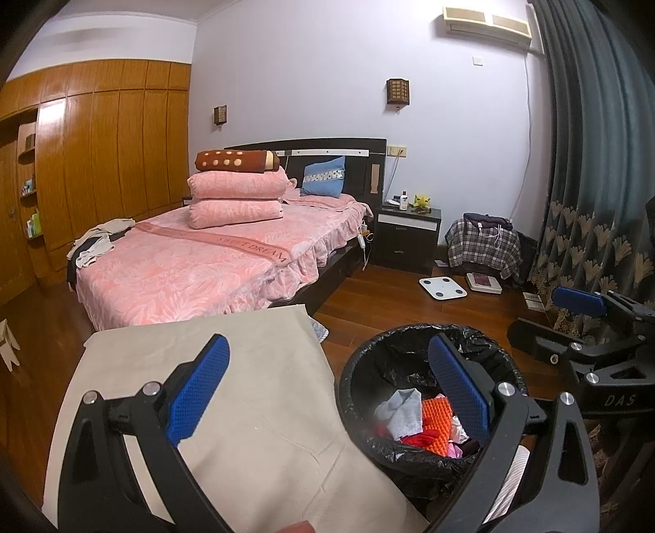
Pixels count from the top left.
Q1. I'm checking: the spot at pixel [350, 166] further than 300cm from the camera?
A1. no

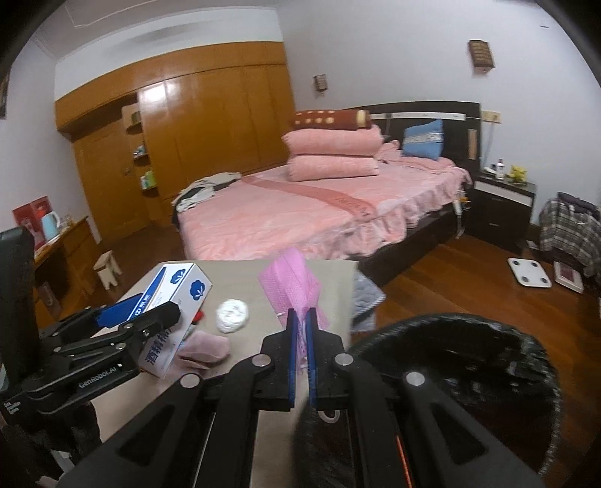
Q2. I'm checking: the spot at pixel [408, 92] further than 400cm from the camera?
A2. no

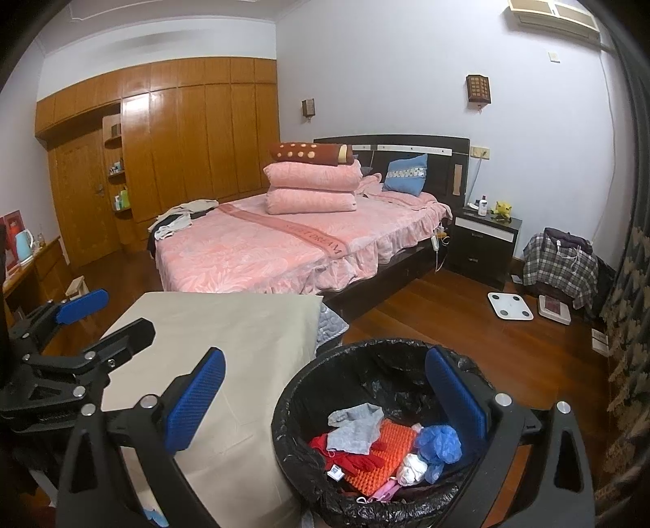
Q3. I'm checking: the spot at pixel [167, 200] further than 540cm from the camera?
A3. no

